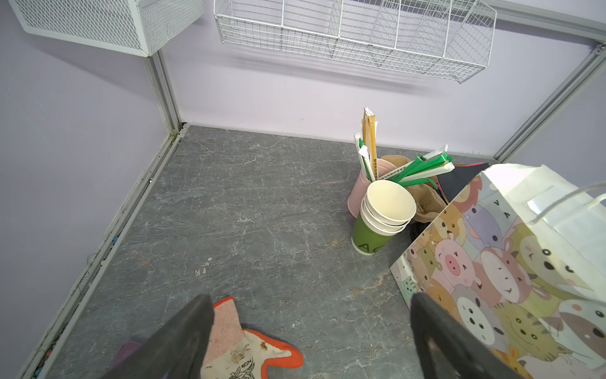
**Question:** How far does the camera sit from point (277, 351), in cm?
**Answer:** approximately 31.4 centimetres

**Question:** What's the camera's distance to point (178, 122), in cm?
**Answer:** approximately 66.7 centimetres

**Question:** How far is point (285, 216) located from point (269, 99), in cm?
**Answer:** approximately 35.9 centimetres

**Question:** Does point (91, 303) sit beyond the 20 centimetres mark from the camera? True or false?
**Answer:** true

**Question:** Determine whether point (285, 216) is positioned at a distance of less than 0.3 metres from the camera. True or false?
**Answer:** false

